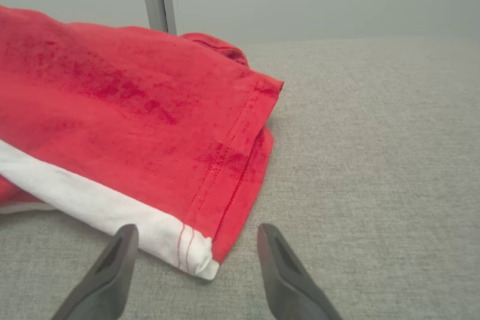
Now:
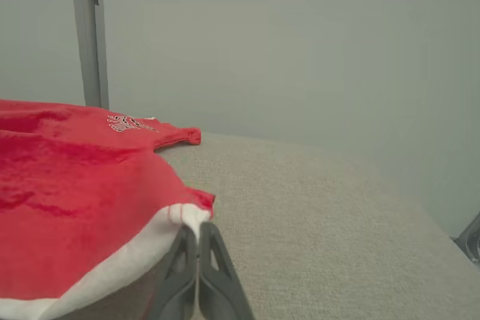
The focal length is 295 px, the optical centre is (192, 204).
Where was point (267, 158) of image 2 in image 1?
[382, 47]
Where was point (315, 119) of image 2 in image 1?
[408, 18]
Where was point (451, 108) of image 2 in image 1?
out of view
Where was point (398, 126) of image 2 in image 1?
out of view
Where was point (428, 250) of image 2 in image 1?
out of view
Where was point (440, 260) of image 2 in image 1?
out of view
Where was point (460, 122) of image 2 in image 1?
out of view
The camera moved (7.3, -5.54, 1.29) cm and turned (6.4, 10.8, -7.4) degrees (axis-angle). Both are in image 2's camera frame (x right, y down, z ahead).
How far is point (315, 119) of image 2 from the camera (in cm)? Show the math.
Same point in image 1: (408, 18)
Lens distortion: too large to triangulate
Estimated depth ≈ 65.6 cm
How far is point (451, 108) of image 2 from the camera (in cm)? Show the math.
Same point in image 1: out of view, so can't triangulate
Estimated depth ≈ 60.6 cm
